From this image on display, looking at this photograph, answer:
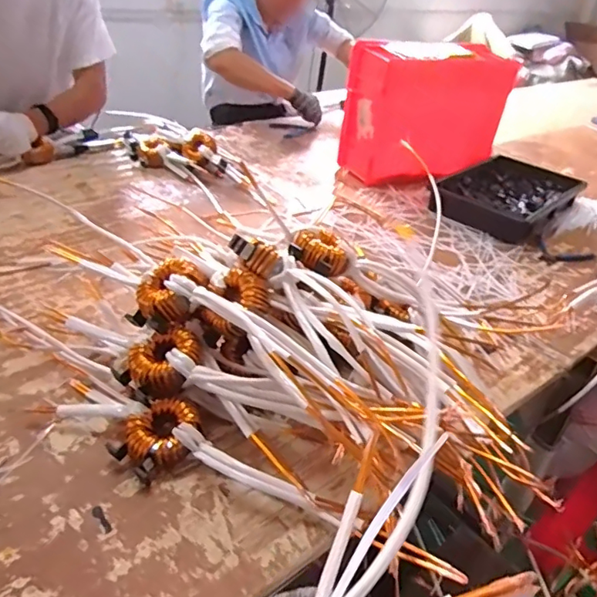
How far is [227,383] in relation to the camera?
1.803 ft

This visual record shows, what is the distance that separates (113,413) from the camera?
0.576 m

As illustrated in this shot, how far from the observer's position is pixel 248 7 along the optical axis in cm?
153.2

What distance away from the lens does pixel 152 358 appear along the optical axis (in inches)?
23.05

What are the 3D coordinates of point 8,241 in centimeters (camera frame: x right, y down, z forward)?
(-50.6, -9.9, 93.5)

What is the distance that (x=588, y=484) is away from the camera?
1159 millimetres

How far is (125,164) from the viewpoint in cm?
125.1

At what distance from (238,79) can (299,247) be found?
937mm

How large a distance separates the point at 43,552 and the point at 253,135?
3.969 feet

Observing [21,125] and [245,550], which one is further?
[21,125]

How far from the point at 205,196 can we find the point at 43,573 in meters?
0.814

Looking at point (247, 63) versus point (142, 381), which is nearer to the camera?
point (142, 381)

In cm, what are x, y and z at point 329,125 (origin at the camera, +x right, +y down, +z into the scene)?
(9.5, -51.9, 158.2)

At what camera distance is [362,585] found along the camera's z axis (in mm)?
258

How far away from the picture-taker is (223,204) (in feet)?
3.748

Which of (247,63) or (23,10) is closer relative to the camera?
(23,10)

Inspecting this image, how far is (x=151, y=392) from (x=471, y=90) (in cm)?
101.0

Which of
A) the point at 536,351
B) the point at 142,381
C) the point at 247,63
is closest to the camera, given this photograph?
the point at 142,381

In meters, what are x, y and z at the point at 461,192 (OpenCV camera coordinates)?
(0.364, -0.236, 1.156)

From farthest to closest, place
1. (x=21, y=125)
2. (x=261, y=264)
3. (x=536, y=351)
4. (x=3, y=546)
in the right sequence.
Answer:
1. (x=21, y=125)
2. (x=536, y=351)
3. (x=261, y=264)
4. (x=3, y=546)

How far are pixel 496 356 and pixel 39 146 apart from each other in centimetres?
103.3

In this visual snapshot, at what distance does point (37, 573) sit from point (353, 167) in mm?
1023

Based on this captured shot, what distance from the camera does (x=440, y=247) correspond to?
1.012 metres
